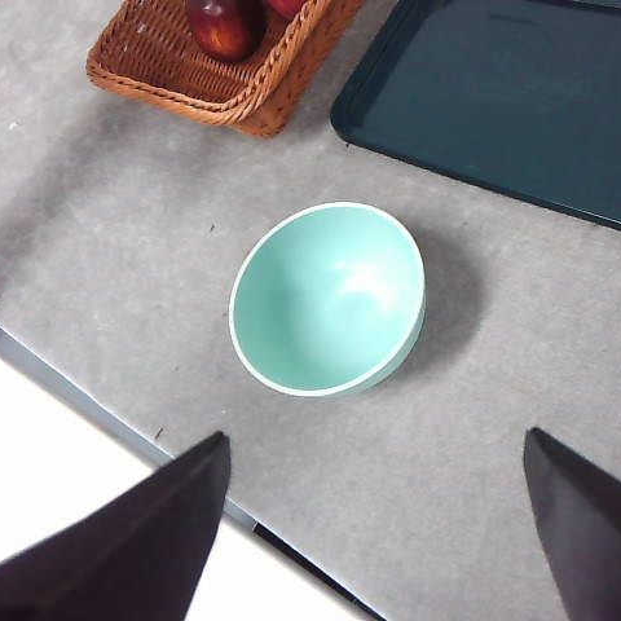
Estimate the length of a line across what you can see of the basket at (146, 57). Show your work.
True size ≈ 18.7 cm
Edges: (87, 67), (317, 67)
Size in the image = 317 − 87 = 230 px
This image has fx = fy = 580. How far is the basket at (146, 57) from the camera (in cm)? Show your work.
Depth = focal length × true size / size in the image = 580 × 18.7 / 230 = 47.2 cm
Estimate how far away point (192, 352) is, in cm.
41.7
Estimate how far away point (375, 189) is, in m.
0.42
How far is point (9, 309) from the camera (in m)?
0.49
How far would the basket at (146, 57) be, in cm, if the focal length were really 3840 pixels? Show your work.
Depth = focal length × true size / size in the image = 3840 × 18.7 / 230 = 312.2 cm
